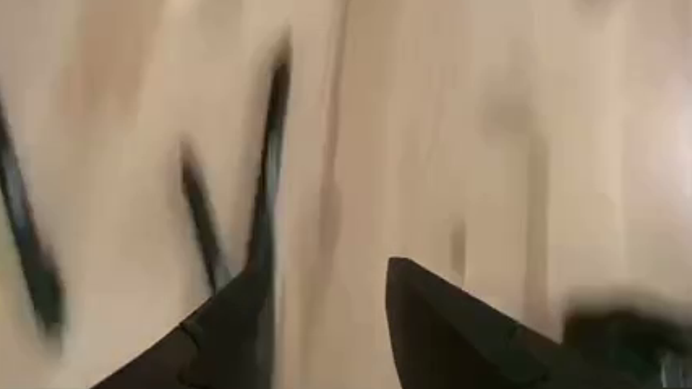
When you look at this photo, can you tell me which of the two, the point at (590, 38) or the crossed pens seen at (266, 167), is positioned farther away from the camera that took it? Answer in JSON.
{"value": "point at (590, 38)"}
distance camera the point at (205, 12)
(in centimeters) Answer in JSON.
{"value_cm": 29.0}
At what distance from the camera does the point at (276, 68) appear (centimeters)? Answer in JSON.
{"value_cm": 28.9}
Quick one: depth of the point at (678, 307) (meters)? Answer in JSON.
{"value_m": 0.294}
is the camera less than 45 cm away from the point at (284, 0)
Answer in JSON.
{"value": true}
